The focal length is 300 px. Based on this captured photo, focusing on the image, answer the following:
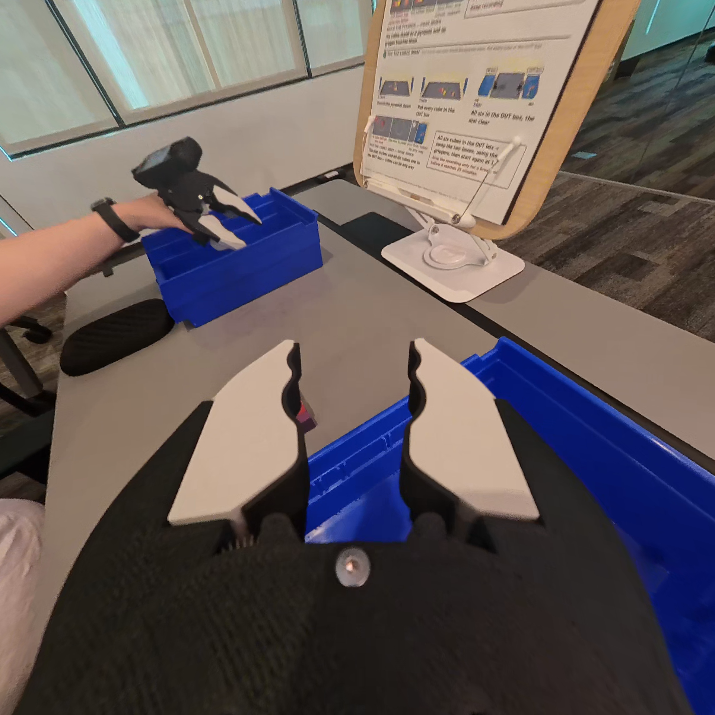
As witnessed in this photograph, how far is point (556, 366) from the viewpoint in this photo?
0.373m

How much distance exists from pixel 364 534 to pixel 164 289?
17.13 inches

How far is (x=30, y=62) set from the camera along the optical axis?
180.6 cm

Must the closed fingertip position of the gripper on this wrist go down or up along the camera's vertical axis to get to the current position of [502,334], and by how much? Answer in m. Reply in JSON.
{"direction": "up", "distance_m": 0.026}

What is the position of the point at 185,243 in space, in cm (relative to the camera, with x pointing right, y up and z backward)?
(-35.0, 23.3, -61.1)

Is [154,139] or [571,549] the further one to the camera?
[154,139]

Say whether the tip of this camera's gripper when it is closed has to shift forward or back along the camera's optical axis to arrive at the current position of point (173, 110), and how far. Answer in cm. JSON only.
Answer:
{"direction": "forward", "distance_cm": 210.9}

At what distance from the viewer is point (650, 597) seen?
22.4cm

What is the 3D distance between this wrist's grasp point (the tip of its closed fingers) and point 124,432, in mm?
417

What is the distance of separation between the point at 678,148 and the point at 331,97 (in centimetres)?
286.2

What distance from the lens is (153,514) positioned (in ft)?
0.203

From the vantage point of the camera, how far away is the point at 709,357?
35.1cm

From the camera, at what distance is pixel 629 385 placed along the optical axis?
34.2cm

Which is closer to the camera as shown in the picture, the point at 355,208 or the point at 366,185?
the point at 366,185

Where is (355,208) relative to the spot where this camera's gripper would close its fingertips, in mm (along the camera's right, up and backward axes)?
(-4, 368, -609)

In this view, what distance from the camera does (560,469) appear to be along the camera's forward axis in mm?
71

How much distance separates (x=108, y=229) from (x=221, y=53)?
108.00 inches

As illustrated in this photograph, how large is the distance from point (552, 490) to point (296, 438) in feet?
0.200

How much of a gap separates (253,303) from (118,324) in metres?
0.240

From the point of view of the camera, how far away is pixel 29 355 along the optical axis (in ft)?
5.799

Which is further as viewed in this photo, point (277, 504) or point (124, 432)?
point (124, 432)

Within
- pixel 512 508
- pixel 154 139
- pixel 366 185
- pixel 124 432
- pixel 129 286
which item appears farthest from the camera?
pixel 154 139

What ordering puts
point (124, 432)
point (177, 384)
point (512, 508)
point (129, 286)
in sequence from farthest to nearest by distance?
point (129, 286)
point (177, 384)
point (124, 432)
point (512, 508)

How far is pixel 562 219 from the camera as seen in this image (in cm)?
192.1

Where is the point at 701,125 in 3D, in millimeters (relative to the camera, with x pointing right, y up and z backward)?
(2963, 1998, -2582)

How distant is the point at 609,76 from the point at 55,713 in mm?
5957

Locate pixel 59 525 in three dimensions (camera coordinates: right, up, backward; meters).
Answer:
(-0.329, -0.186, -0.331)
